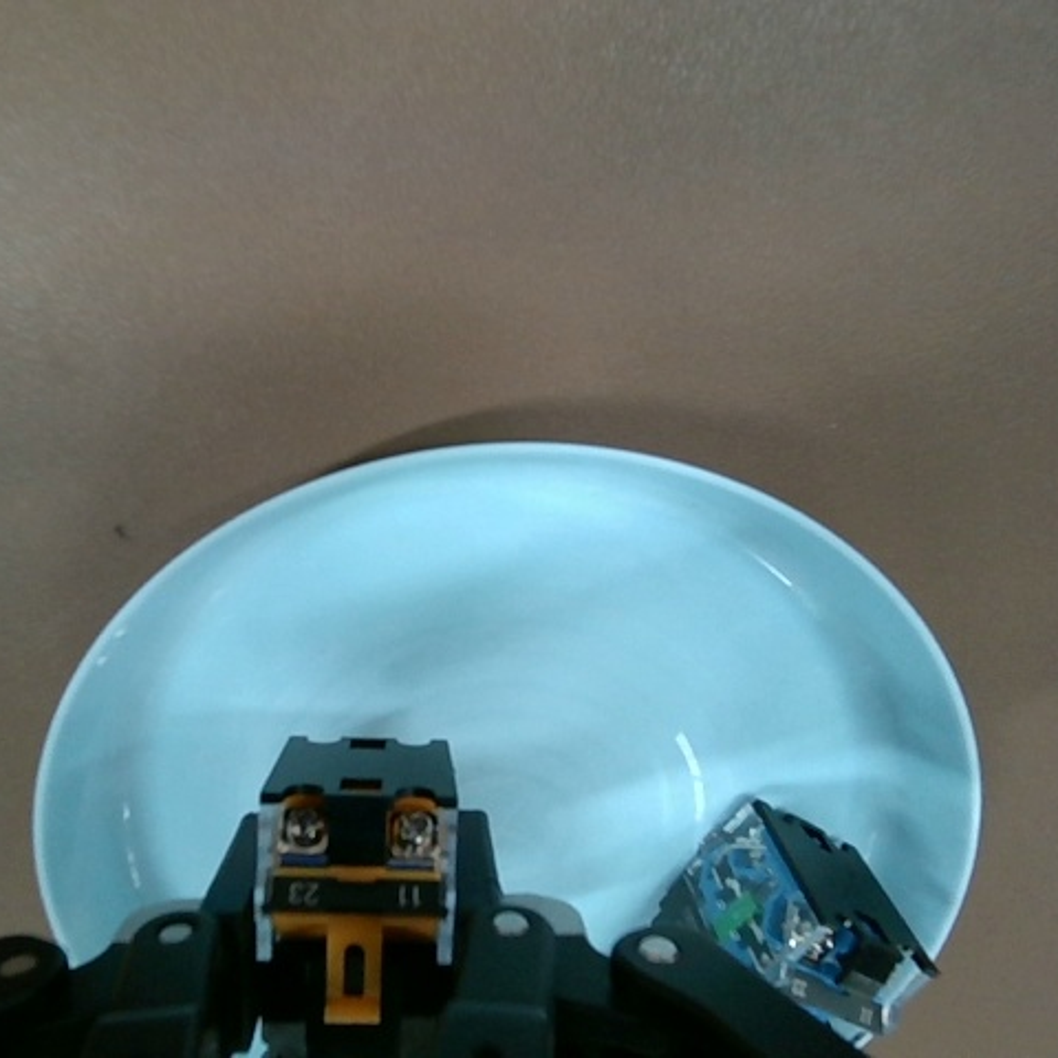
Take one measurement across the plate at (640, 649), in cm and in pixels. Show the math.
Actual size: about 17.5 cm
Edge pixels: (61, 703), (963, 696)
Apparent size = sqrt((963 - 61)^2 + (703 - 696)^2) = 902 px
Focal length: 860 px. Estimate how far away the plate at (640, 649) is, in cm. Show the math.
Distance = focal length * actual size / apparent size = 860 * 17.5 / 902 = 16.7 cm
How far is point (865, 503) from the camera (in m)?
0.168
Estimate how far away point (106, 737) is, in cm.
17.9
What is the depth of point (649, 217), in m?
0.148
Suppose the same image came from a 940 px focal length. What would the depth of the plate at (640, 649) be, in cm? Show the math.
Distance = focal length * actual size / apparent size = 940 * 17.5 / 902 = 18.2 cm
